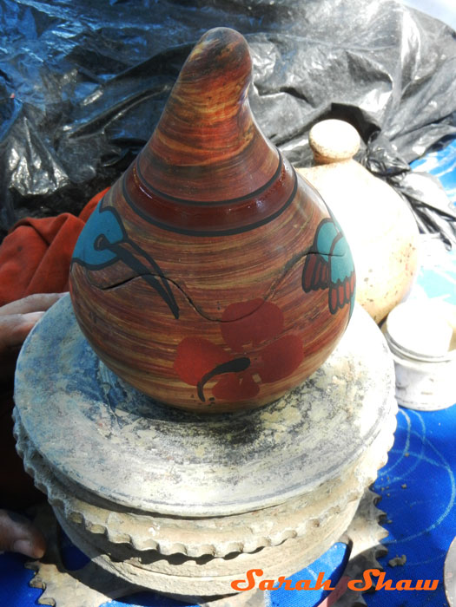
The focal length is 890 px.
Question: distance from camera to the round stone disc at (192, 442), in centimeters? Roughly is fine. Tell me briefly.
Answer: The estimated depth of the round stone disc at (192, 442) from the camera is 50 centimeters.

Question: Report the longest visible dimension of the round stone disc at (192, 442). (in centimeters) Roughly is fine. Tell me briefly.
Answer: The longest side of the round stone disc at (192, 442) is approximately 20 centimeters.

